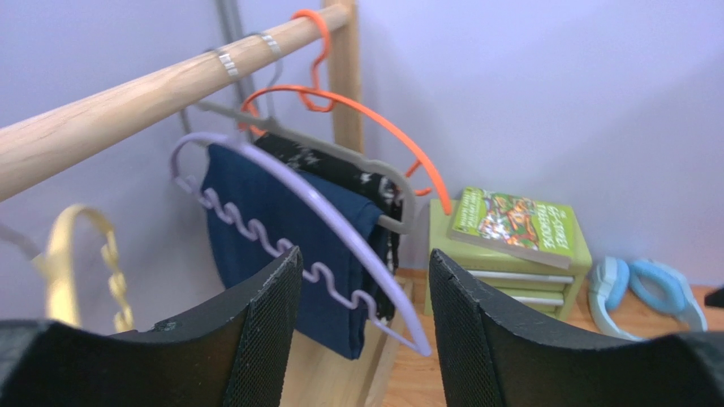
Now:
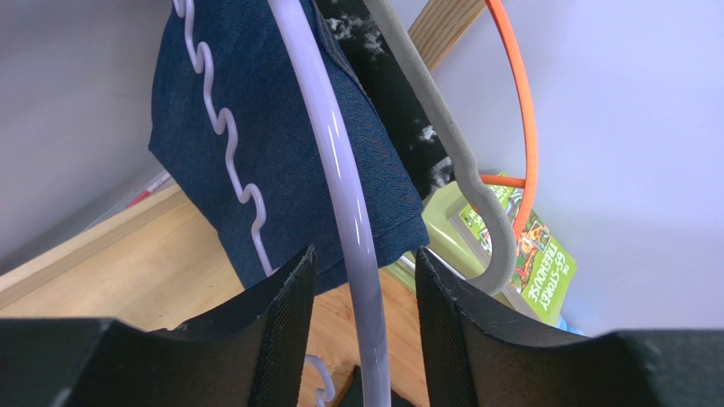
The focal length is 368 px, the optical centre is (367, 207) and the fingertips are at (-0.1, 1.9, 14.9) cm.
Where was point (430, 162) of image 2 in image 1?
[376, 188]
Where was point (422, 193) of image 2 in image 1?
[383, 208]
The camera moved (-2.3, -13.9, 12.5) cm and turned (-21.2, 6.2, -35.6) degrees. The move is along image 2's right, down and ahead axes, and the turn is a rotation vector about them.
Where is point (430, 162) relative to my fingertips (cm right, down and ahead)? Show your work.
Match in image 1: (376, 188)
Lens distortion: small
Corrected for the turn = (376, 188) rotated by (21.2, -6.2, 35.6) degrees = (392, 49)
Shift in y = 49 - 162 = -113 px
Pixels from centre = 49 - 207 = -158 px
Depth = (focal length * move down - pixels from centre * move ahead) / shift = (368 * (-13.9) - (-158) * 12.5) / (-113) = (-5115.2 - (-1975)) / (-113) = -3140.2 / (-113) = 27.8 cm
Right of the camera = (x - centre x) * depth / focal length = (430 - 367) * 27.8 / 368 = 4.8 cm
Down from the camera = (y - centre y) * depth / focal length = (162 - 207) * 27.8 / 368 = -3.4 cm
Offset = (right, down, depth) - fingertips = (4.8, -3.4, 27.8) - (-0.1, 1.9, 14.9) = (4.9, -5.3, 12.9) cm
Between the fingers? no
